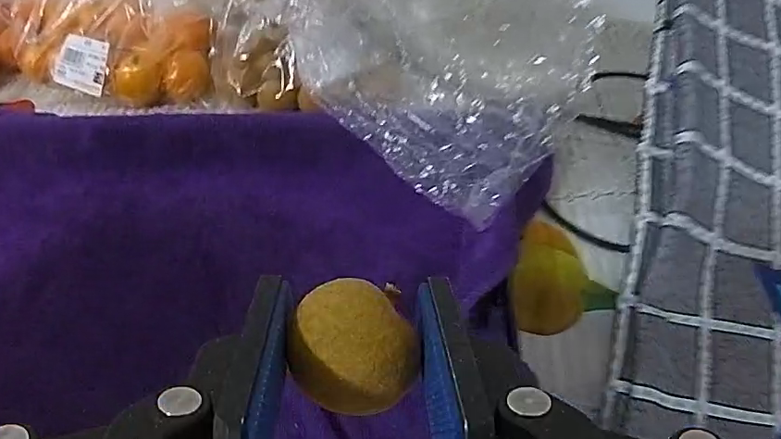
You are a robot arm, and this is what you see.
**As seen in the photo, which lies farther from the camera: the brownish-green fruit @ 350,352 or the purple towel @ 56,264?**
The purple towel.

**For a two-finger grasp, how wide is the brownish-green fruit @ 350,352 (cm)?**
2.3 centimetres.

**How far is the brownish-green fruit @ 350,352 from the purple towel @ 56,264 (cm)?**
22.7 centimetres.

